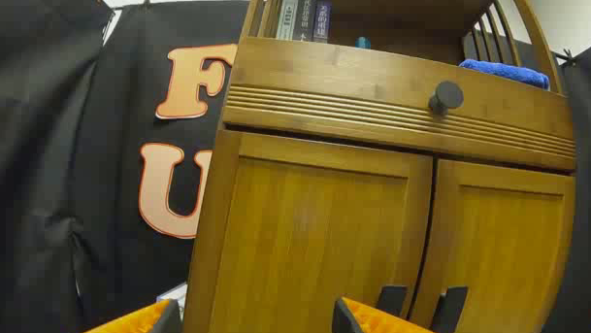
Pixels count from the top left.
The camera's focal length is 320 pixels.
**Question:** Camera-wise, the point at (42, 230) or the round dark knob located at (445, 97), which is closer?
Options: the round dark knob located at (445, 97) | the point at (42, 230)
**Answer:** the round dark knob located at (445, 97)

**Question:** Which is nearer to the camera, would you say: the point at (175, 178) or the wooden shoe cabinet located at (388, 116)?
Options: the wooden shoe cabinet located at (388, 116) | the point at (175, 178)
**Answer:** the wooden shoe cabinet located at (388, 116)

**Question:** Not the pixel distance, the real one: how far is the wooden shoe cabinet located at (388, 116) from the blue cloth located at (505, 73)?
Options: 256 mm | 401 mm
**Answer:** 256 mm

**Question:** Tell me which of the point at (205, 201) and the point at (115, 328) is more distant from the lens.
Options: the point at (205, 201) | the point at (115, 328)
**Answer:** the point at (205, 201)

**Question:** Give me the depth of the blue cloth located at (505, 73).
Options: 408 mm | 828 mm
**Answer:** 408 mm

**Question:** Is it the point at (320, 4) or the point at (508, 168) that's closer to the camera?
Options: the point at (320, 4) | the point at (508, 168)
**Answer:** the point at (508, 168)

**Question:** Please report the distance between the lens and the point at (32, 208).
Options: 675 mm | 317 mm | 1438 mm | 3065 mm
**Answer:** 675 mm

